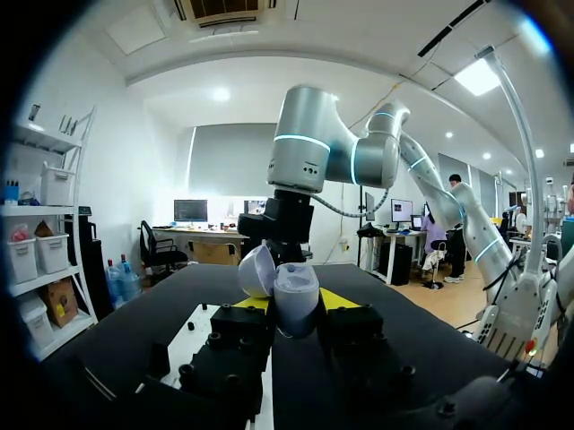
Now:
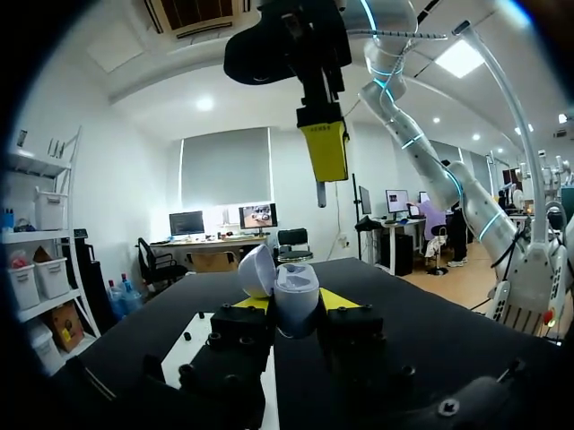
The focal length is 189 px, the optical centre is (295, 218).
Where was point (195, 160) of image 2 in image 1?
[205, 149]
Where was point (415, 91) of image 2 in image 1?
[431, 105]
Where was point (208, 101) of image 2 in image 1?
[225, 92]
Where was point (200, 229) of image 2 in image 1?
[203, 218]
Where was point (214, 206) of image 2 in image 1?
[220, 196]
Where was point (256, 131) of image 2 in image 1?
[269, 126]
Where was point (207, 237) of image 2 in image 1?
[210, 227]
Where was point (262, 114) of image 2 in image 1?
[277, 110]
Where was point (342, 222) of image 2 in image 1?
[344, 226]
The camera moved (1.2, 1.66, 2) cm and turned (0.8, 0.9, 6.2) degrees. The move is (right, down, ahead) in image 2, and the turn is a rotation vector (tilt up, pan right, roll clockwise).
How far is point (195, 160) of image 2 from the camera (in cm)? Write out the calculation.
Match in image 1: (205, 149)
Lens distortion: too large to triangulate
Depth by eye: about 271.7 cm
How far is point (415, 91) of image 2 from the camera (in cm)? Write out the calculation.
Match in image 1: (431, 105)
Lens distortion: too large to triangulate
Depth by eye: about 169.1 cm
